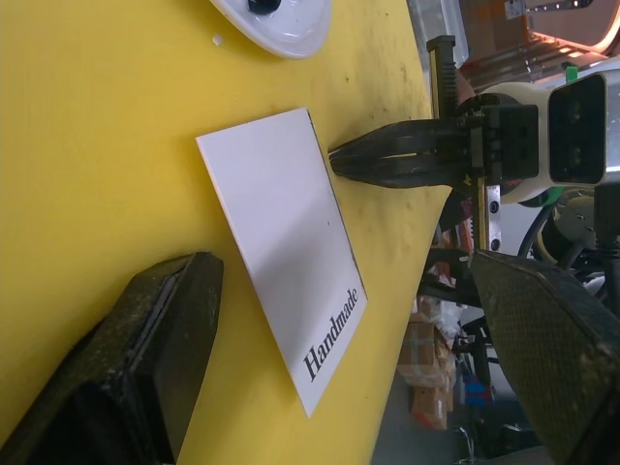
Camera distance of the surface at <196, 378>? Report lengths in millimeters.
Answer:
75 millimeters
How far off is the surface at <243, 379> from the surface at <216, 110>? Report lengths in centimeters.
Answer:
7 centimeters
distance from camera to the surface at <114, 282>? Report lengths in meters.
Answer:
0.07 meters
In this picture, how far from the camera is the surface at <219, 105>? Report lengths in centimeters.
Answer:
11 centimeters
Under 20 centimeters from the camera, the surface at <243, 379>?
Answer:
yes
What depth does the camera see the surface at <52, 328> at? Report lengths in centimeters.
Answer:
6 centimeters
